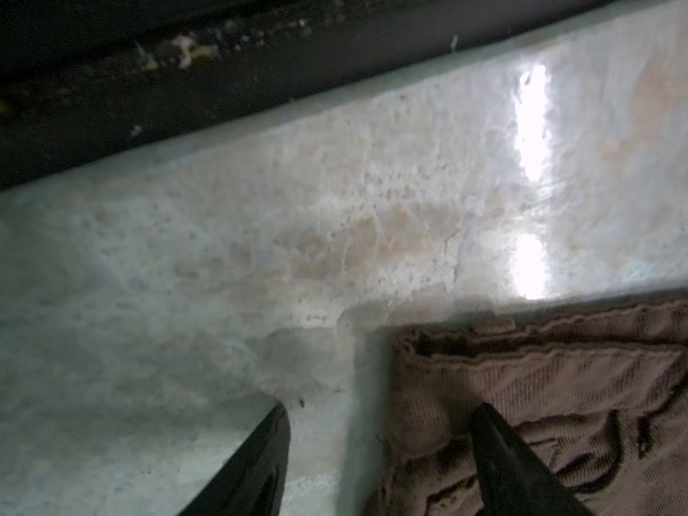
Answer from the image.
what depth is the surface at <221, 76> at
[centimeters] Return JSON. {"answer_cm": 6.9}
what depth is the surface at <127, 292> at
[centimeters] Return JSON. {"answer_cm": 7.9}
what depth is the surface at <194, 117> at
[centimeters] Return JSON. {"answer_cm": 7.0}
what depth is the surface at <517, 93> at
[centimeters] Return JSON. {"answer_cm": 6.1}
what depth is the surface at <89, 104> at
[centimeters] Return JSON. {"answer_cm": 7.2}
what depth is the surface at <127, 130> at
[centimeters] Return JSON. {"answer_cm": 7.2}
